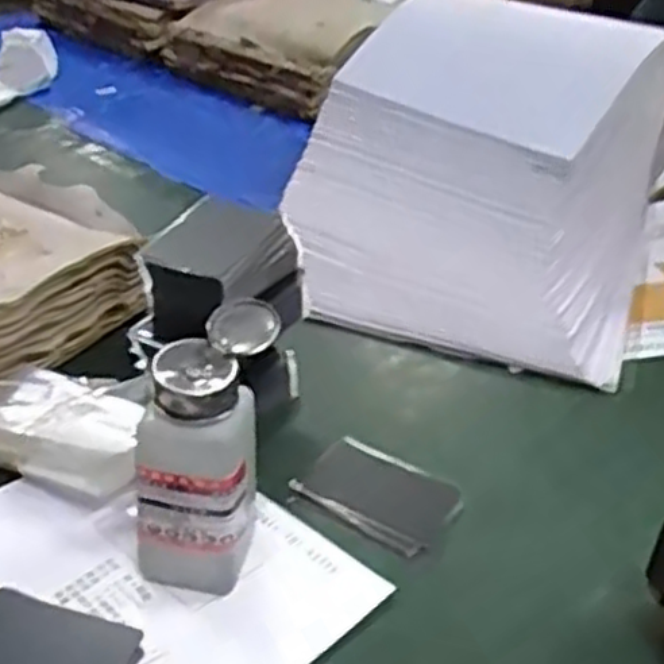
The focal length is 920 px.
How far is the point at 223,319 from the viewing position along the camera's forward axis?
455 millimetres

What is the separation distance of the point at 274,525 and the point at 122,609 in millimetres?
96

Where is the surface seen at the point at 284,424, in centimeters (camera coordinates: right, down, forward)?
(-3.1, 6.1, 60.0)

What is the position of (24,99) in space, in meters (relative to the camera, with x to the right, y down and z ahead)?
(-0.377, -0.285, 1.131)

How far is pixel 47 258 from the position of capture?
0.62 meters

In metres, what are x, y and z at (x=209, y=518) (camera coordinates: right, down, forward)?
(-0.060, 0.092, 0.447)

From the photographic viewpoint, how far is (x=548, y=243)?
73.8 centimetres

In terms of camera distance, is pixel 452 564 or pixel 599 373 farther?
pixel 599 373

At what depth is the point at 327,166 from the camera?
2.647 feet

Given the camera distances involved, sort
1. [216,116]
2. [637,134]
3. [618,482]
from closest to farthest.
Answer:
[618,482]
[637,134]
[216,116]

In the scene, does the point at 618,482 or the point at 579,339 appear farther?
the point at 579,339

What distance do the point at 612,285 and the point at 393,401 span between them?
238mm

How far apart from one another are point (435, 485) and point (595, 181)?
326 millimetres

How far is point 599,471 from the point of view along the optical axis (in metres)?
0.58

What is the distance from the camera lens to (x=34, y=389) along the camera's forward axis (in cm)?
54.2

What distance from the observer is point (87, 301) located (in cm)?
63.7

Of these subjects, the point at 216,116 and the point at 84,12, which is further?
the point at 84,12

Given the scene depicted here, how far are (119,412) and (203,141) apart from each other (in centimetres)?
61.9

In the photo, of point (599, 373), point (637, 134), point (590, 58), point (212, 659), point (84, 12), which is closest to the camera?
point (212, 659)

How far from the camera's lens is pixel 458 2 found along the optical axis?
892 mm

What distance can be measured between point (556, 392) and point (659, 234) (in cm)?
28.5

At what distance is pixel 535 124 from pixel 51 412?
605 millimetres

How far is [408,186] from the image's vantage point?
77.3cm
